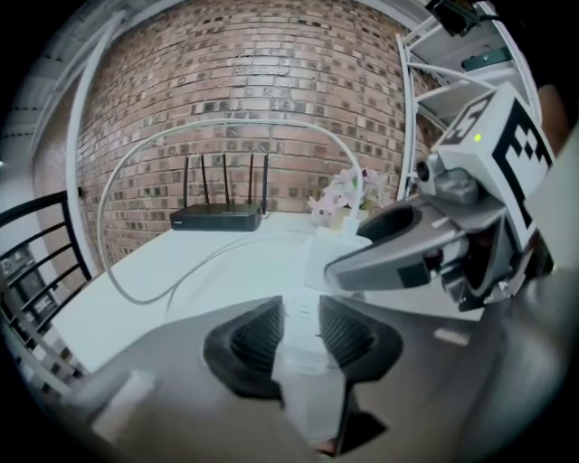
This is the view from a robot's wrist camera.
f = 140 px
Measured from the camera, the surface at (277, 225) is 0.415 meters away.
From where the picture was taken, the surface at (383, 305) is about 0.142 meters away.
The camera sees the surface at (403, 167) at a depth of 0.518 meters.
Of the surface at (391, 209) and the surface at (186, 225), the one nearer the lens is the surface at (391, 209).
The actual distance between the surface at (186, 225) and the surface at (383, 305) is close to 0.441 meters.
